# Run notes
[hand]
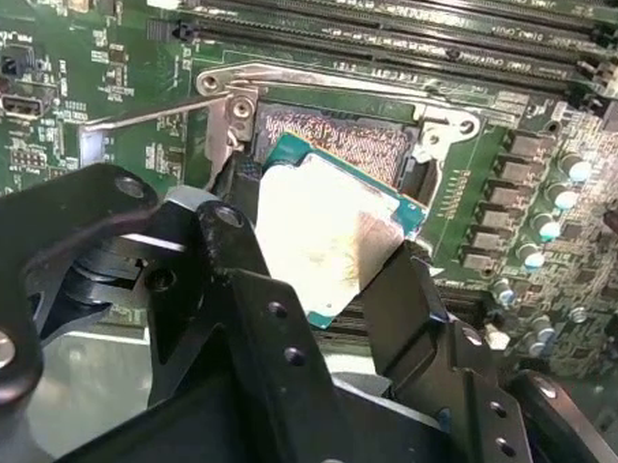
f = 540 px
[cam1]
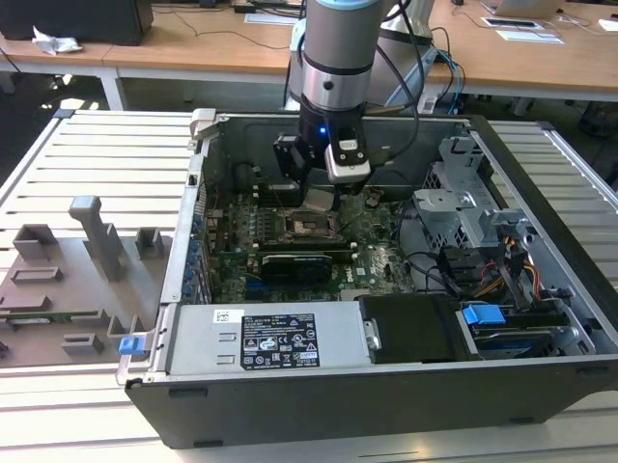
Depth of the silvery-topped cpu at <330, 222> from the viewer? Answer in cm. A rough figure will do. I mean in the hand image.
approximately 14 cm
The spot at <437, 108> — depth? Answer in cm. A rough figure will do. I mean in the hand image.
approximately 20 cm
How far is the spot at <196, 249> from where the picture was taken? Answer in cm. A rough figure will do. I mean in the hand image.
approximately 10 cm
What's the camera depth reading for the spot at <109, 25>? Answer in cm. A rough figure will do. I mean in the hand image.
approximately 18 cm
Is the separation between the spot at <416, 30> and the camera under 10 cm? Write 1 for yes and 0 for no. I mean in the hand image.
0
